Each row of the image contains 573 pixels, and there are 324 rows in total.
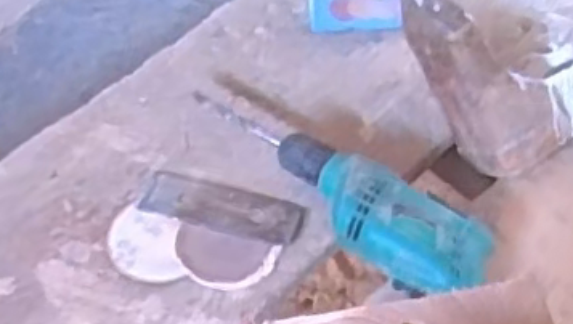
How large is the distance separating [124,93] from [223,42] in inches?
4.77

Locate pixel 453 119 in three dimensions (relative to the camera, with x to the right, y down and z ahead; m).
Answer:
(0.162, -0.041, 0.869)

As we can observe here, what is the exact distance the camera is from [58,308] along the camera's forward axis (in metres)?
0.810

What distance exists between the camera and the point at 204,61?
96.8 centimetres

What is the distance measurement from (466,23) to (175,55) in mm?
331

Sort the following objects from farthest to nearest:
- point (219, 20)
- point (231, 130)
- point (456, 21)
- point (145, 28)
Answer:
1. point (145, 28)
2. point (219, 20)
3. point (231, 130)
4. point (456, 21)

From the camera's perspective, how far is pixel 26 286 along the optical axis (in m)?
0.826

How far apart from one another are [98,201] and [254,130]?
0.165 m

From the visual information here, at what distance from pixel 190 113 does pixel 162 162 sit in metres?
0.060

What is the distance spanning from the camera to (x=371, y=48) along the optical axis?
0.979 metres

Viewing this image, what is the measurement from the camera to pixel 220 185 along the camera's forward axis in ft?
2.897

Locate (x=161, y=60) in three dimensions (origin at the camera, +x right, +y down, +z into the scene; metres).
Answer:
(-0.136, -0.111, 0.983)

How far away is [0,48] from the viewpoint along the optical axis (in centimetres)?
98.6

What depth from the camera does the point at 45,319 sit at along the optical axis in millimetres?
806

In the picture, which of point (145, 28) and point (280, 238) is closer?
point (280, 238)

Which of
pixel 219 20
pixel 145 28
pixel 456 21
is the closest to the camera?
pixel 456 21

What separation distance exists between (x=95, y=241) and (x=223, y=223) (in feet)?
0.397

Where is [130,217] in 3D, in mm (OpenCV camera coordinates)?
(-147, 52, 858)

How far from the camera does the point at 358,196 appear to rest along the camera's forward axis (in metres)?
0.798

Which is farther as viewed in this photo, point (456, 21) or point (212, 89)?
point (212, 89)

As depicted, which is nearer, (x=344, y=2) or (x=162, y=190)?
(x=162, y=190)

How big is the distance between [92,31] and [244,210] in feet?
1.110

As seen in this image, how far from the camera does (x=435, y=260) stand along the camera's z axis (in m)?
0.768
